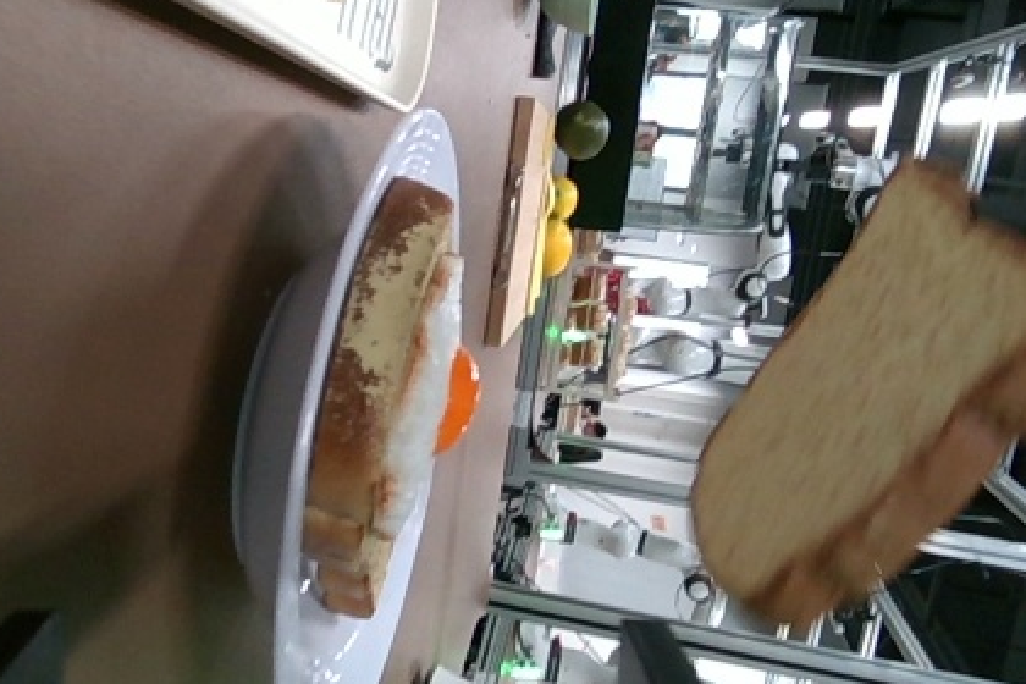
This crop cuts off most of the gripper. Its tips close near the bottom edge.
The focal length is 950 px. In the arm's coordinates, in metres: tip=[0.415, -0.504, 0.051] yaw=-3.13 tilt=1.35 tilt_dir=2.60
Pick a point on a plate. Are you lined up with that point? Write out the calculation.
Plate: pixel (331, 658)
Where the gripper would land if lowered straight down: (31, 598)
Gap right in the picture ≈ 0.083 m
Gap up in the picture ≈ -0.131 m
Picture right, in the arm's axes = (cos(yaw), sin(yaw)) = (cos(-3.13), sin(-3.13)) = (-1.000, -0.012)
Picture up, in the arm's axes = (-sin(yaw), cos(yaw)) = (0.012, -1.000)
Move = gap right × picture right + gap up × picture up = 0.083 × (-1.000, -0.012) + (-0.131) × (0.012, -1.000) = (-0.085, 0.130) m
New position = tip + move = (0.415, -0.504) + (-0.085, 0.130) = (0.330, -0.374) m
Distance to move = √((-0.085)² + 0.130²) = 0.155 m
Lined up (within 0.02 m)? 0.155 ≥ 0.02, so no
